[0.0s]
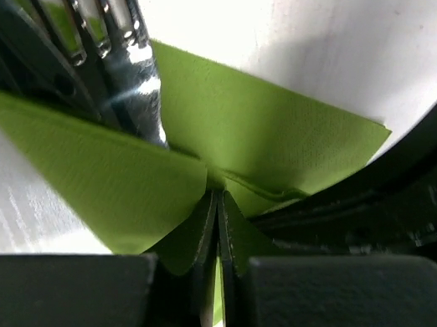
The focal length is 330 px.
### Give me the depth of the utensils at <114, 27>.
3.5 inches.

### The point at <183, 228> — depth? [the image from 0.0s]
3.8 inches.

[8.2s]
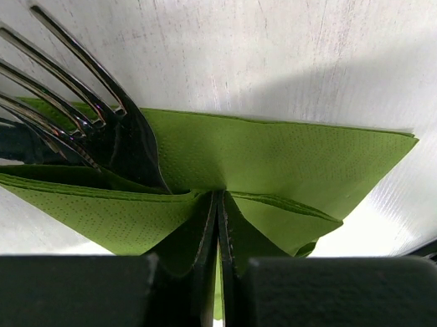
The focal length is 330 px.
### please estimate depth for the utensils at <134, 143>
4.0 inches.

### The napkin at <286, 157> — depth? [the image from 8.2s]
5.4 inches.

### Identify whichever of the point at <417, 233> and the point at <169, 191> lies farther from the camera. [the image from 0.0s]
The point at <169, 191>.

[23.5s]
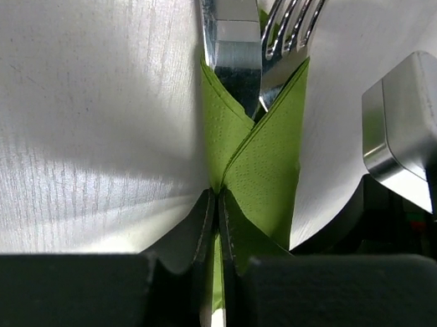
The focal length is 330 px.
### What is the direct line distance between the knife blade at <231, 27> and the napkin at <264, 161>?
2.4 inches.

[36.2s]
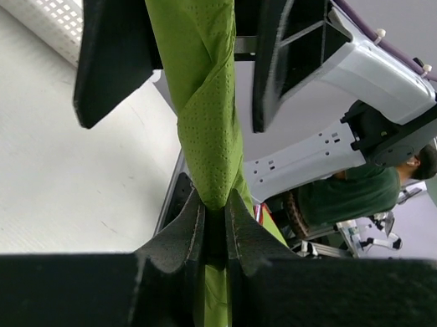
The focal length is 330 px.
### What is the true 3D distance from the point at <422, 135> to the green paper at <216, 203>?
15.2 inches.

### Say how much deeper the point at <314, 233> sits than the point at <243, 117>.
55.4 inches.

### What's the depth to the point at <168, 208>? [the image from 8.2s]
4.9 inches.

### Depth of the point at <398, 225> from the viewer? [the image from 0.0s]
4.3 inches.

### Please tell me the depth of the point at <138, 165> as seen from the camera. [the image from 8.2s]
4.3 inches.

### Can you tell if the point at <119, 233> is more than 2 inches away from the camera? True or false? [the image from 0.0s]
True.

